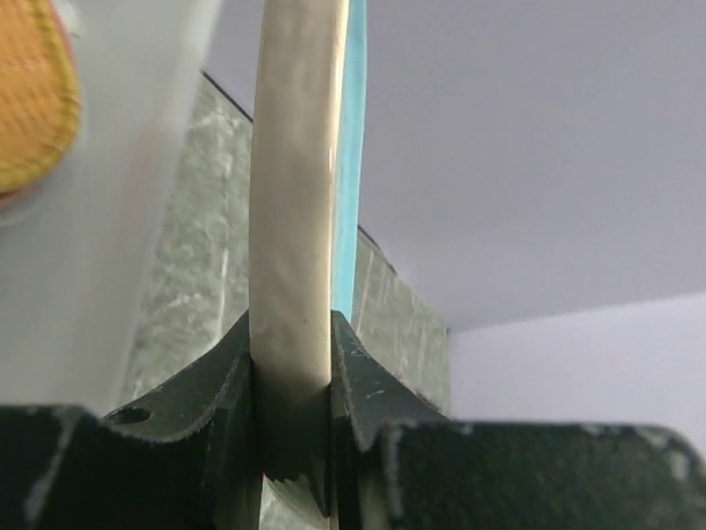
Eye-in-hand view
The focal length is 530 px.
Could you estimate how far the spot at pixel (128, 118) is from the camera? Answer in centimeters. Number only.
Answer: 32.0
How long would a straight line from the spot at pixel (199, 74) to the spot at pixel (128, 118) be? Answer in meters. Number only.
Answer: 0.055
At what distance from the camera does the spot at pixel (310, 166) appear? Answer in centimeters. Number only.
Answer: 8.6
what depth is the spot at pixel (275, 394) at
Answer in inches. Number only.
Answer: 3.8
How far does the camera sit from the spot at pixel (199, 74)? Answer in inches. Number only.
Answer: 13.3
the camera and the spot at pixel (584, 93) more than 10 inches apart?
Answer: yes
